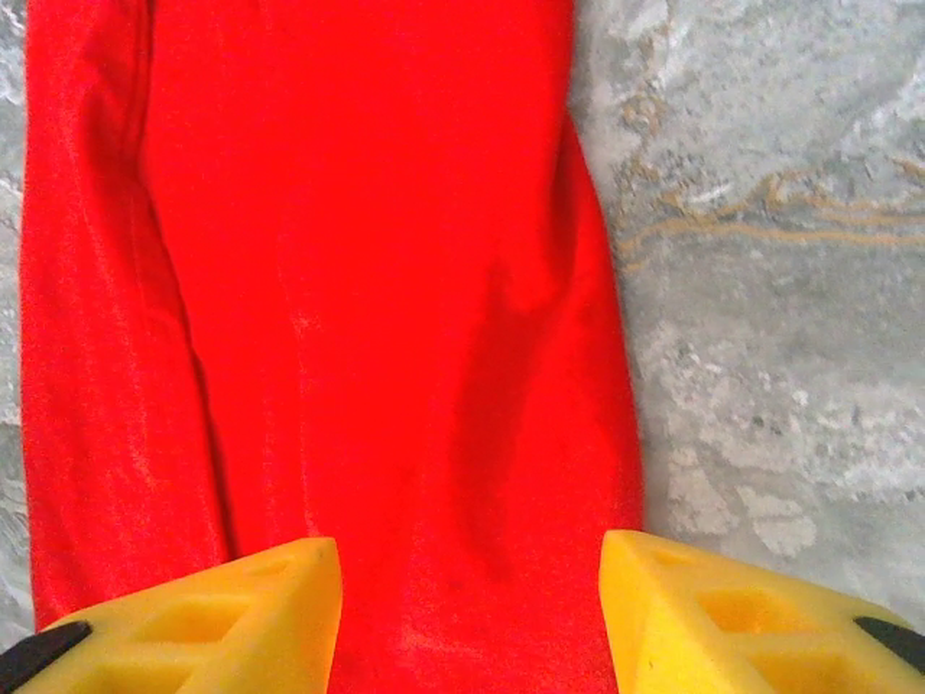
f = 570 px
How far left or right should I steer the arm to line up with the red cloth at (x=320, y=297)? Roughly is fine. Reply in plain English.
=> Something like 5 cm to the left.
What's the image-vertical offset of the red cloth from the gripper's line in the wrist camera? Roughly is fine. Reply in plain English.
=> 1 cm up relative to the gripper axis.
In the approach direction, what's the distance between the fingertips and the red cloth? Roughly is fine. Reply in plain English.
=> Something like 10 cm.
